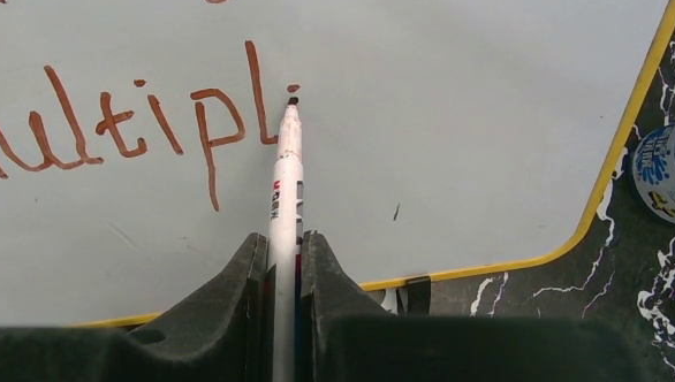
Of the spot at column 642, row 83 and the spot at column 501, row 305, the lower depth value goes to the spot at column 642, row 83.
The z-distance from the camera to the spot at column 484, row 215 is 25 cm.
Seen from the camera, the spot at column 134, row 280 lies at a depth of 24 cm.
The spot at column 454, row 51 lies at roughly 18 cm from the camera.
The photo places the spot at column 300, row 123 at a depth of 19 cm.
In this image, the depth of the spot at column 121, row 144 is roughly 19 cm.
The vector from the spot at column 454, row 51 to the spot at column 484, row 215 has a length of 9 cm.
